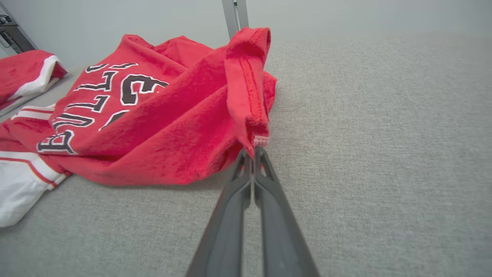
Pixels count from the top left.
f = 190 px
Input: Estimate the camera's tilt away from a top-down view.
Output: 40°
